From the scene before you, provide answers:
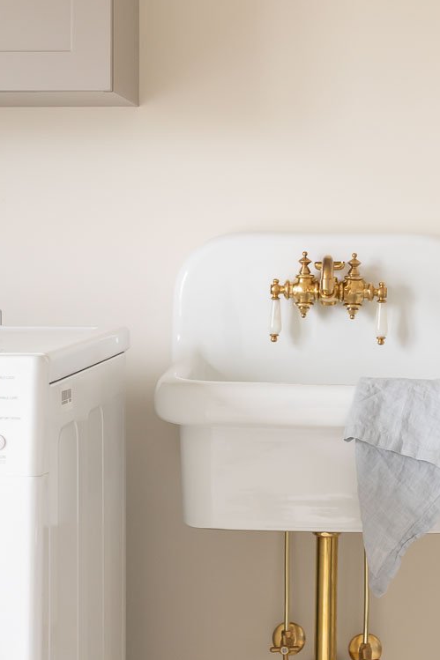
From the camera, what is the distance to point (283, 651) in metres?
2.15

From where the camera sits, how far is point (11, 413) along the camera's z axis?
139 centimetres

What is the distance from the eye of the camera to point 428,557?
85.7 inches

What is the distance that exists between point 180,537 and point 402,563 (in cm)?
41

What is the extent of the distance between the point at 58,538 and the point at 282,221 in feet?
2.99

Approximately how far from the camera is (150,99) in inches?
87.6

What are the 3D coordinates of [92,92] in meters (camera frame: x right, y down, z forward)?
(-0.20, -0.38, 1.99)

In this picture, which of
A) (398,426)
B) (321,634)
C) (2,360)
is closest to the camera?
(2,360)

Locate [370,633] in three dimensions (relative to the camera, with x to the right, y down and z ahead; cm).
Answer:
(28, 55, 218)

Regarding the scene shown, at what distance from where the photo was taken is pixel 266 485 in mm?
1855

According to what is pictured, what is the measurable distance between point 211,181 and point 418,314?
442 millimetres

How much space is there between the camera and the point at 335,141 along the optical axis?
2198mm

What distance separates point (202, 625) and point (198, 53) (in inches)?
40.9

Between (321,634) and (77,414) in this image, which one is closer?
(77,414)

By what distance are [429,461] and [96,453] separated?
479 mm

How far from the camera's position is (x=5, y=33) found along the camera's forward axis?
1.95 meters

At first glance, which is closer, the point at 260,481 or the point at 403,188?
the point at 260,481

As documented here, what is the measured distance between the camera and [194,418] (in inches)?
70.7

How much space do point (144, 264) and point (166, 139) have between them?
0.74ft

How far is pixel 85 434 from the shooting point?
5.41ft

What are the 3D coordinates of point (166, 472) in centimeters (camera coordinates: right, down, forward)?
(-10, 26, 223)

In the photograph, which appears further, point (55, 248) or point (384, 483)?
point (55, 248)

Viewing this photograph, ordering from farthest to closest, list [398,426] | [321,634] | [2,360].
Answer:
[321,634] → [398,426] → [2,360]
